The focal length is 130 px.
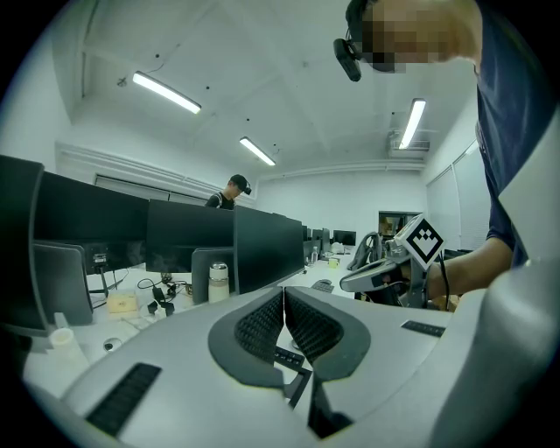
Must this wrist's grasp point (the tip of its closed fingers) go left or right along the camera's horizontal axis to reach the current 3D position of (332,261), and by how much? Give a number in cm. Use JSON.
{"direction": "right", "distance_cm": 57.2}

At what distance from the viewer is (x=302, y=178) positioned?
13.028 ft

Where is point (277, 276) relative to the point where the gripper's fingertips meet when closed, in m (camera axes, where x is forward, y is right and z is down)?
(0.464, -0.017, 0.192)

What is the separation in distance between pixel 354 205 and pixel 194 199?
438.8 centimetres

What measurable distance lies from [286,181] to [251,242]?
13.149 ft

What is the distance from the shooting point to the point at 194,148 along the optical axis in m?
2.730

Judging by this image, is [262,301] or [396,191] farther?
[396,191]

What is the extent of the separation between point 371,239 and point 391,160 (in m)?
2.829

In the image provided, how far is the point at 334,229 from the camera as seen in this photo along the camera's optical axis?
3.362 m

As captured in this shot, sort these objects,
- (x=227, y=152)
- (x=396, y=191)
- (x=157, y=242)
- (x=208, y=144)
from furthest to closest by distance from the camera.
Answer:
1. (x=227, y=152)
2. (x=208, y=144)
3. (x=396, y=191)
4. (x=157, y=242)

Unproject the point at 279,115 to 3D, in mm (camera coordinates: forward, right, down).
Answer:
(2391, -7, -2287)

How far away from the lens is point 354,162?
304.2cm

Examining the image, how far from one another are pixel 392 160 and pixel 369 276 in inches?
153.09

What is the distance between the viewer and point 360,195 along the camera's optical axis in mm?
3139

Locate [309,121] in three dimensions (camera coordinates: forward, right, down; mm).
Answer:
(2470, 650, -2236)

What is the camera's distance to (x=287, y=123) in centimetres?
260.8

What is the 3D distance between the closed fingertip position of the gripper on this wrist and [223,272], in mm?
461

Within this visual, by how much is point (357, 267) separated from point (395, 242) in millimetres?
1164

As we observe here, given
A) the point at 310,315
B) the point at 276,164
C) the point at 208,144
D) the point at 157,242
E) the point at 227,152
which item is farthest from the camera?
the point at 276,164

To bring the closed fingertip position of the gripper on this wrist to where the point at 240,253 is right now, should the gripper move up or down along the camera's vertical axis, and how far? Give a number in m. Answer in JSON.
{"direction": "down", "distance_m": 0.049}

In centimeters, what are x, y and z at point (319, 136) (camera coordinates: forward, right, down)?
(285.8, 98.4, -210.5)

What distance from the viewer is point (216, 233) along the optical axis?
0.722m

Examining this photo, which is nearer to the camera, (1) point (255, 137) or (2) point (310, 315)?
(2) point (310, 315)

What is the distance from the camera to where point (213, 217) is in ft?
2.328

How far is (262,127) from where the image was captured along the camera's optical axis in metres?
2.744

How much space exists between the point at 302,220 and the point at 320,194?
0.902 metres
